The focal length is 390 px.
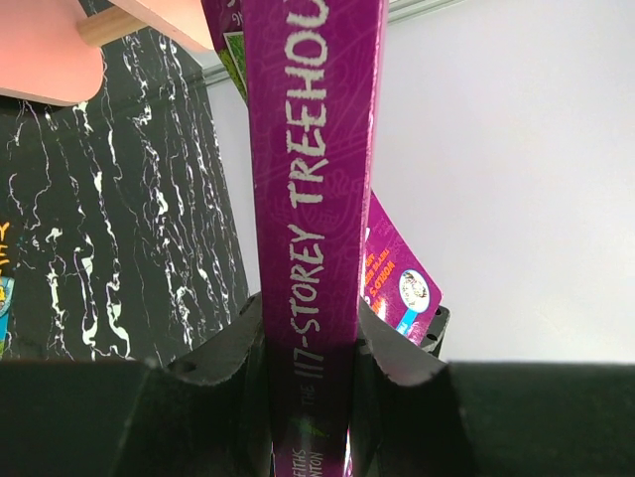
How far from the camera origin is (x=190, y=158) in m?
0.712

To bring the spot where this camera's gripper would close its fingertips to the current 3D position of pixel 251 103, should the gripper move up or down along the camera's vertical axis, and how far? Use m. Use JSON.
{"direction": "up", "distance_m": 0.045}

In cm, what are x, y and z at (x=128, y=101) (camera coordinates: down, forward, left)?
(-20.6, 56.4, 28.0)

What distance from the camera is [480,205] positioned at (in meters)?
0.763

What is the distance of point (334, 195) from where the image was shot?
0.077 m

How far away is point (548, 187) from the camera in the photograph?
740 millimetres

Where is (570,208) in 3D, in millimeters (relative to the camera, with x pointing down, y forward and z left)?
(-65, 733, -480)

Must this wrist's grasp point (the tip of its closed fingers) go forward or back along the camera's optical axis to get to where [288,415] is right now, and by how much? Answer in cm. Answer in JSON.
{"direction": "back", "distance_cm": 4.4}

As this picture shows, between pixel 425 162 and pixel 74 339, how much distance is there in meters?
0.663

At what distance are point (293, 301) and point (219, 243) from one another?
2.228 feet

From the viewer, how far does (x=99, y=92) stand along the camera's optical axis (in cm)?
50.5

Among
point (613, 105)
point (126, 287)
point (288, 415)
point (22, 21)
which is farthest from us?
point (613, 105)

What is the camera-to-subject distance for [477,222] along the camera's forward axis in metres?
0.765

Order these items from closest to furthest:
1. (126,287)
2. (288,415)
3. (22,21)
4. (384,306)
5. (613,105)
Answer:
(288,415)
(384,306)
(22,21)
(126,287)
(613,105)

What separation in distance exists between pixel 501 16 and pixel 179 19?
0.693 meters

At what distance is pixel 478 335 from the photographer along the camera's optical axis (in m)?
0.764

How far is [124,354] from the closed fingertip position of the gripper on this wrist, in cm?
38.1

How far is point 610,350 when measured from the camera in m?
0.720

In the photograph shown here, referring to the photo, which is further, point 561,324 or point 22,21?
point 561,324

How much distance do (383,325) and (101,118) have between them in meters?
0.530

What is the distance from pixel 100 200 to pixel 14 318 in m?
0.176

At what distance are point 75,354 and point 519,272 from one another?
2.410 feet

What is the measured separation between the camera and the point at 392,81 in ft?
2.625

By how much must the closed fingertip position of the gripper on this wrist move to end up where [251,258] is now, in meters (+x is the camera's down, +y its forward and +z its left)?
(0.017, 0.693, 0.145)

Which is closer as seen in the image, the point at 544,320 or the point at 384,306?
the point at 384,306

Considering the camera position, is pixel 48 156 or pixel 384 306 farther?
pixel 48 156

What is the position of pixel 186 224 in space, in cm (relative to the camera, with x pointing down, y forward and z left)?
(-3.0, 64.1, 22.0)
